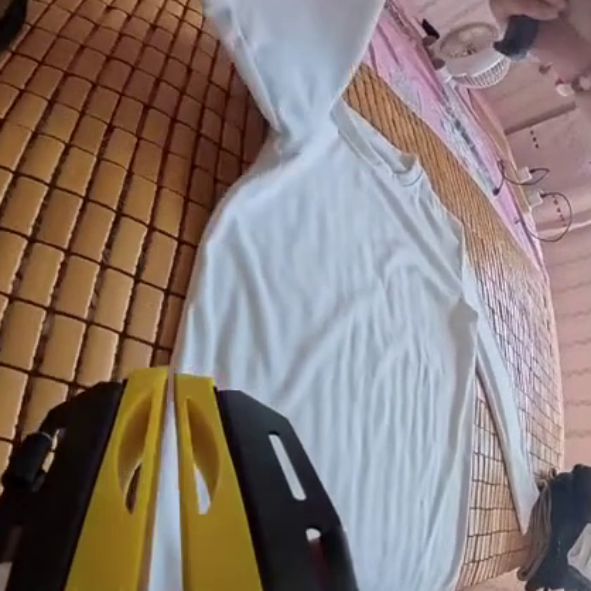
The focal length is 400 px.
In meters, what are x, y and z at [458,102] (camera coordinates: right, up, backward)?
(0.572, 0.642, -1.256)

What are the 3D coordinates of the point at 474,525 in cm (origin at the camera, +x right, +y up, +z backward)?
(30.7, -33.6, -54.9)

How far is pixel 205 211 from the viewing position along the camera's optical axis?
0.325 metres

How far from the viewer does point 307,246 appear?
40.2 centimetres

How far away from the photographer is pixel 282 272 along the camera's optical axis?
36.3 centimetres

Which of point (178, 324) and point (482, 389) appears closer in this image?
point (178, 324)

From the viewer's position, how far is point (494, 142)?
1456 mm

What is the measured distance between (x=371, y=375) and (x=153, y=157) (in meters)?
0.294

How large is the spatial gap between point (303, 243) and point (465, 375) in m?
0.346

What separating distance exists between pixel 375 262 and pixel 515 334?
23.86 inches

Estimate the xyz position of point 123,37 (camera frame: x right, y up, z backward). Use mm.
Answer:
(-145, 262, -330)

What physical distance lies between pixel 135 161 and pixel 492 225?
0.963m

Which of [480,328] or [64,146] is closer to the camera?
[64,146]

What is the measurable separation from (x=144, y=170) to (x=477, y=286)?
667mm

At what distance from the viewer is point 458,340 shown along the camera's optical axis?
23.54 inches

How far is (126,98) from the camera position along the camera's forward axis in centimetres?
30.8

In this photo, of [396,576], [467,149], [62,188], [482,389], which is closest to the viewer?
[62,188]

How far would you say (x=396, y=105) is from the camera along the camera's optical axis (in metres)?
0.773

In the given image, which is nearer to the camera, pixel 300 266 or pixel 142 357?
pixel 142 357

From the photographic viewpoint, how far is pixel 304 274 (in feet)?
1.262

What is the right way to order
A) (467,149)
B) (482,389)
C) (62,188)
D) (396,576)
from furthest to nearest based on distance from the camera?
(467,149)
(482,389)
(396,576)
(62,188)

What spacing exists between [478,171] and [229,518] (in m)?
1.223

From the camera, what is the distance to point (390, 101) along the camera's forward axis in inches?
29.92
